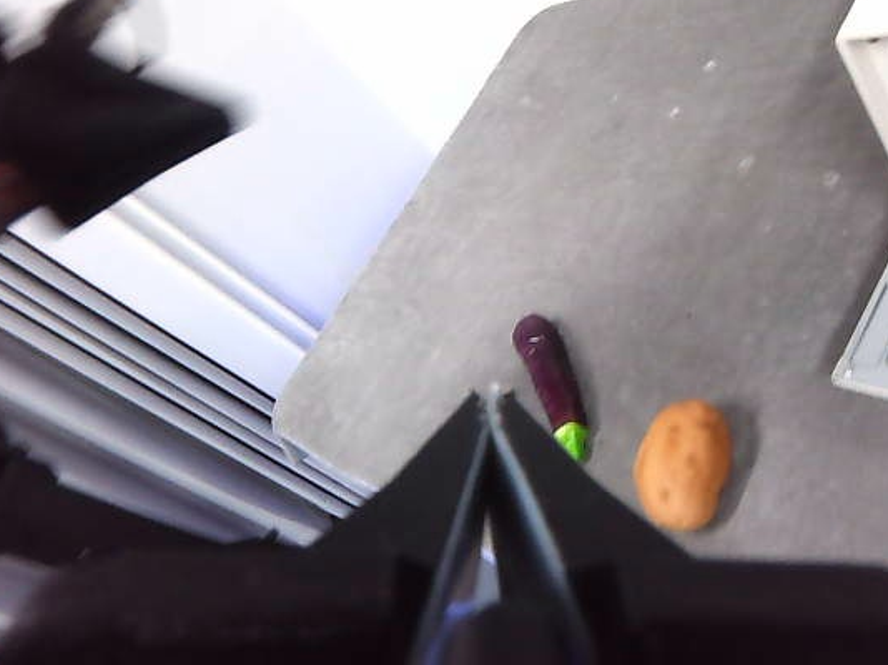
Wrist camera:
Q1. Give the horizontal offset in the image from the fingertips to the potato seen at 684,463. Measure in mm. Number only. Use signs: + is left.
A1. -131

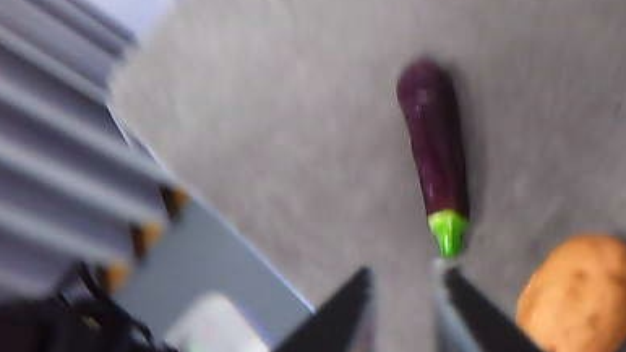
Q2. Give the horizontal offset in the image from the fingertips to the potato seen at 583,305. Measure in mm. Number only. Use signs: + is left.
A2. -95

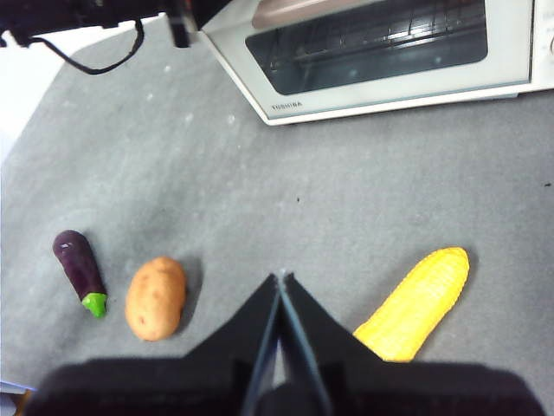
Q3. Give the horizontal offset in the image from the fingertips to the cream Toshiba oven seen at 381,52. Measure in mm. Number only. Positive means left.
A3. -95

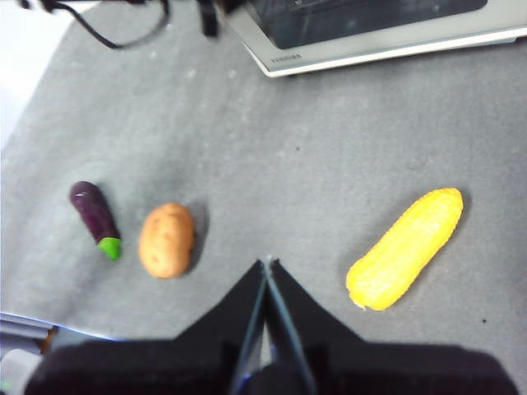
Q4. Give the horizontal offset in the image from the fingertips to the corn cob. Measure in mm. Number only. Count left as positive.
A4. -112

